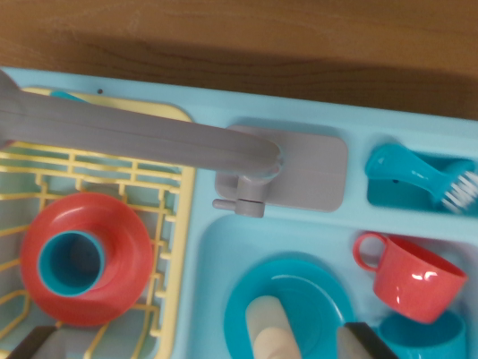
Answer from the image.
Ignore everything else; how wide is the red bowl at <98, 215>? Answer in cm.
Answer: 9.6 centimetres
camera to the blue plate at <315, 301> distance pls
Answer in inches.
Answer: 16.3 inches
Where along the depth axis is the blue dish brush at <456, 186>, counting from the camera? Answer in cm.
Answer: 37.7 centimetres
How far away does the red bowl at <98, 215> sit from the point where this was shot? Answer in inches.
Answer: 16.3 inches
